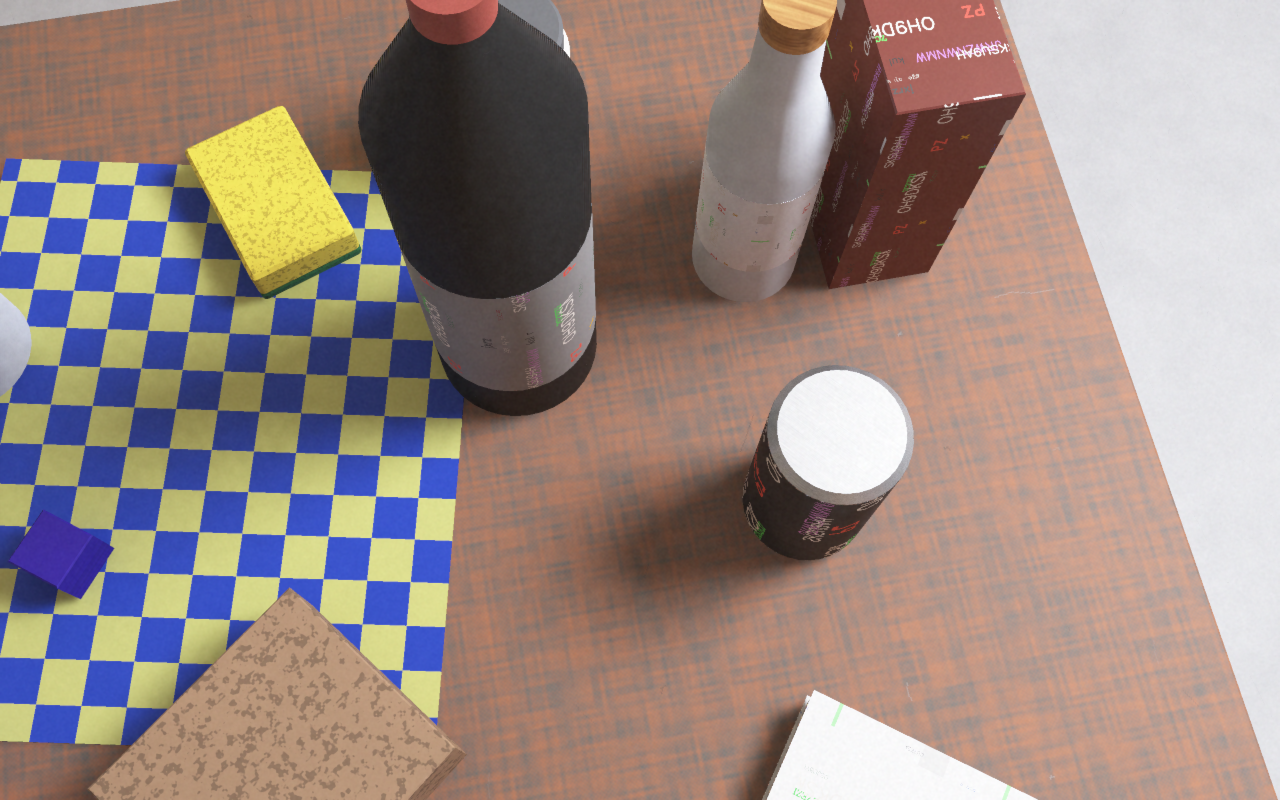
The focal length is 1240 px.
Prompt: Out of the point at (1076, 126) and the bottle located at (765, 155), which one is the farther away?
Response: The point at (1076, 126).

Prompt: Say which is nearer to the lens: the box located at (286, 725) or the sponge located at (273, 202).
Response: The box.

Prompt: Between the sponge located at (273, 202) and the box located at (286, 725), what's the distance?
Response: 28.8 centimetres.

